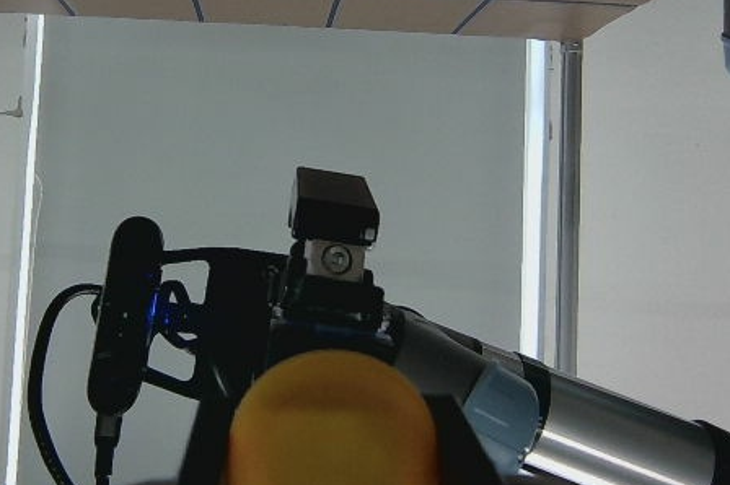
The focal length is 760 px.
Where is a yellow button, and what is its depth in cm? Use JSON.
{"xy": [334, 453], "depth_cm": 13.8}
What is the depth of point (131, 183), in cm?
244.9
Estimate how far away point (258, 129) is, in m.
2.45
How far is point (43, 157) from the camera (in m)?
2.45
